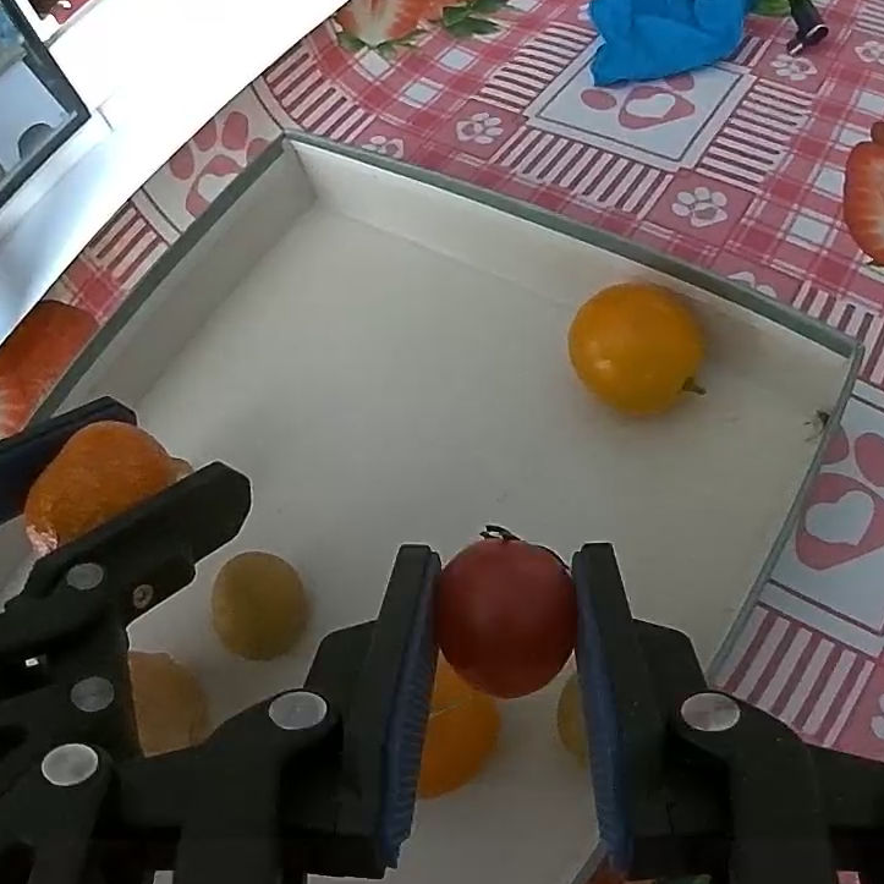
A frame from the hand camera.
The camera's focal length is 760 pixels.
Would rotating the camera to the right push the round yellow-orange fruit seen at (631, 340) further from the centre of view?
No
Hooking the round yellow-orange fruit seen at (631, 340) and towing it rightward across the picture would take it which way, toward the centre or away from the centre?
Away from the centre
